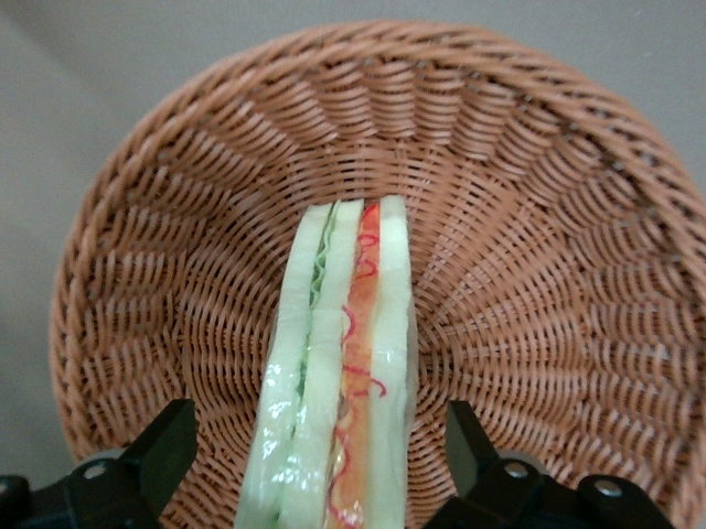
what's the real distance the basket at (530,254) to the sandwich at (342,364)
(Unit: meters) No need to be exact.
0.11 metres

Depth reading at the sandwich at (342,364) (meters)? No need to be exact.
0.15 metres

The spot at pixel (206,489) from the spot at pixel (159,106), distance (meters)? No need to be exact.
0.19 metres

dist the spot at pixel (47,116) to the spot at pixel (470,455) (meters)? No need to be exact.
0.26 metres

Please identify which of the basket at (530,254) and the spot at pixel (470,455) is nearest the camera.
the spot at pixel (470,455)

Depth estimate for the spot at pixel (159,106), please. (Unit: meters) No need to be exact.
0.17 metres

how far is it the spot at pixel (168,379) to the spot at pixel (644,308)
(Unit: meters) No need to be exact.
0.24 metres

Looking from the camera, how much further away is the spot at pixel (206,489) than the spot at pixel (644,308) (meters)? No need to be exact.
0.05 metres

